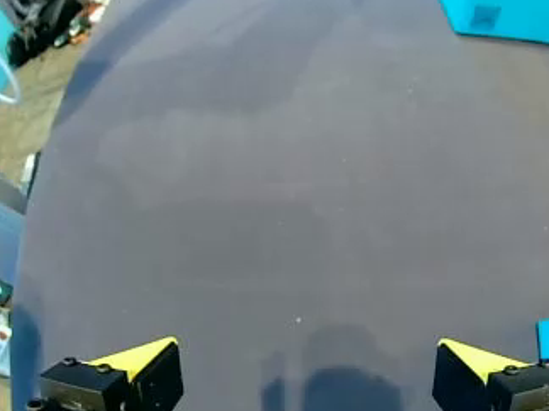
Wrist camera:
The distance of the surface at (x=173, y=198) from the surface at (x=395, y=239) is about 248 mm.
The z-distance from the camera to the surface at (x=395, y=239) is 338 mm.
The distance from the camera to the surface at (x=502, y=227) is 320 mm.
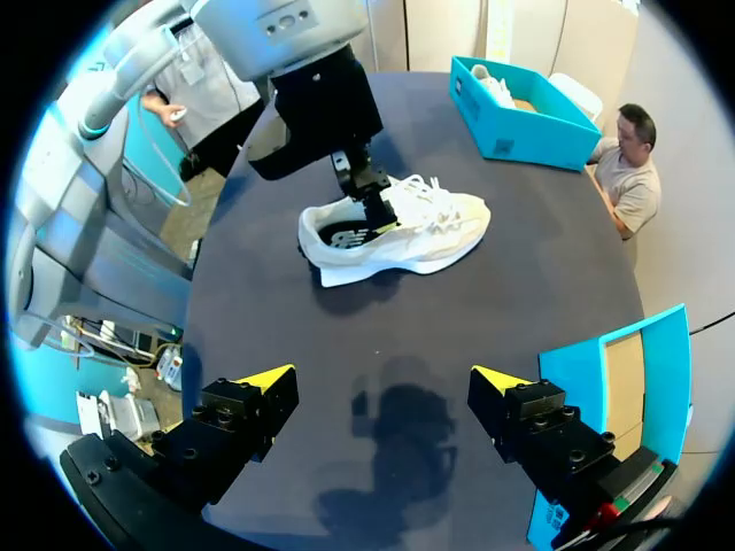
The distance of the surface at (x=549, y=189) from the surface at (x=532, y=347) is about 345 mm.
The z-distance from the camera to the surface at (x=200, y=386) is 322 mm.
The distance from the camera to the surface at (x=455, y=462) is 261 mm.
